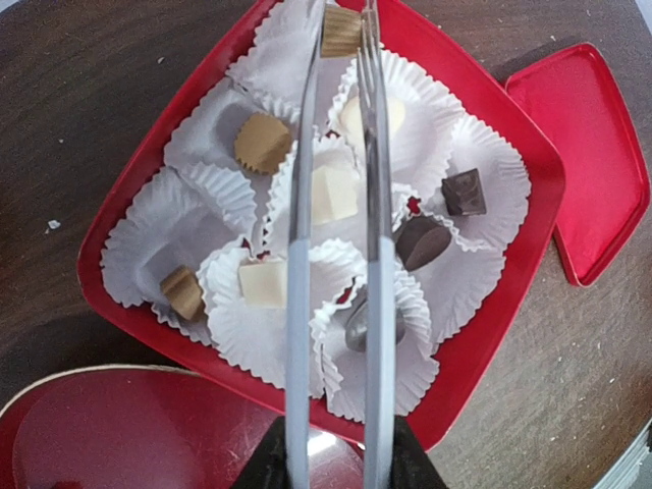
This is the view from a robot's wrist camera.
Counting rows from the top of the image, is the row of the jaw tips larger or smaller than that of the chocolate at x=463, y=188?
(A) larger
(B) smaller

A

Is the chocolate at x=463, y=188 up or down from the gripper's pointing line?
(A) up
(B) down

A

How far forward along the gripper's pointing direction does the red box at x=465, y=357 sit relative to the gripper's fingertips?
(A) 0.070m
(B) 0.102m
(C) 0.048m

A

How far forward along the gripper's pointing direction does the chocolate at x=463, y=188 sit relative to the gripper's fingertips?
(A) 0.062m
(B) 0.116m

B

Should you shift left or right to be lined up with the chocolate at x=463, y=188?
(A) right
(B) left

A

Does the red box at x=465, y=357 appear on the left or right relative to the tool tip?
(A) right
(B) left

A

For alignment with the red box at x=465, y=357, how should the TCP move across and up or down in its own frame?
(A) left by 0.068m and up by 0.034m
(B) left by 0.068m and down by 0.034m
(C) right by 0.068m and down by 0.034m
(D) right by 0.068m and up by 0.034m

C

